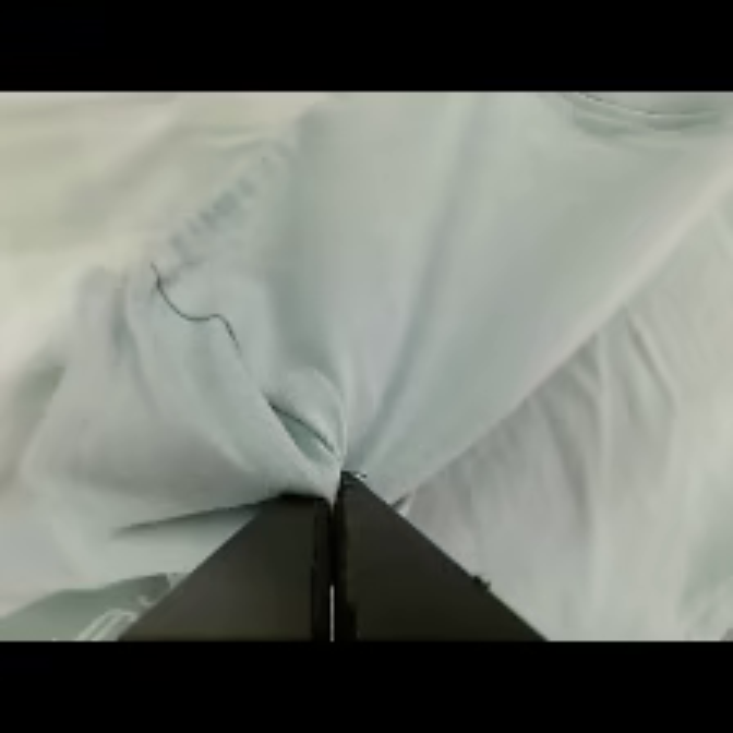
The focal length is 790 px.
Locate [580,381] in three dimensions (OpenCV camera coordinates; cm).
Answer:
(13.5, 0.1, 44.3)

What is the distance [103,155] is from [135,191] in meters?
0.018

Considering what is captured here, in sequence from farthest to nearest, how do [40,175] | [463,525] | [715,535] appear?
[715,535] → [463,525] → [40,175]

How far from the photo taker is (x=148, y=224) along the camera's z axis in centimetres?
31.0

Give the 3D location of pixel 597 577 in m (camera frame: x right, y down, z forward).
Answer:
(0.143, 0.111, 0.440)

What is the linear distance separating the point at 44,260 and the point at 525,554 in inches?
10.85

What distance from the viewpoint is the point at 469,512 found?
39.3 cm

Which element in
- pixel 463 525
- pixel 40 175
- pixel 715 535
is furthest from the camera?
pixel 715 535

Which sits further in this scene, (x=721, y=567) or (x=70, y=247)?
(x=721, y=567)

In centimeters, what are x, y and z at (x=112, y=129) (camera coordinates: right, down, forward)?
(-8.9, -9.7, 30.5)

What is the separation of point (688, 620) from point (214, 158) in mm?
392

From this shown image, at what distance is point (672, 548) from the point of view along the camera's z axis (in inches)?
18.88

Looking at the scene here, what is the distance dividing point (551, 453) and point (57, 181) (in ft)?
0.925

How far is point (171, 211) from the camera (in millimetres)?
316

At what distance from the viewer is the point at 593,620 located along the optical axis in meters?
0.436

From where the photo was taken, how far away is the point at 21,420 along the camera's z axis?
0.899 ft

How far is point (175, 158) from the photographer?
31.9 cm

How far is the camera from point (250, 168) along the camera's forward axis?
13.04 inches

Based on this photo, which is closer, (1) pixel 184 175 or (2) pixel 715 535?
(1) pixel 184 175

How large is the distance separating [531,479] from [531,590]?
0.058 meters

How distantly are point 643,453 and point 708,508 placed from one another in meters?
0.076

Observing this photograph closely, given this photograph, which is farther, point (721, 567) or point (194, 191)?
point (721, 567)

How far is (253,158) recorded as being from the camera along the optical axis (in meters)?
0.336
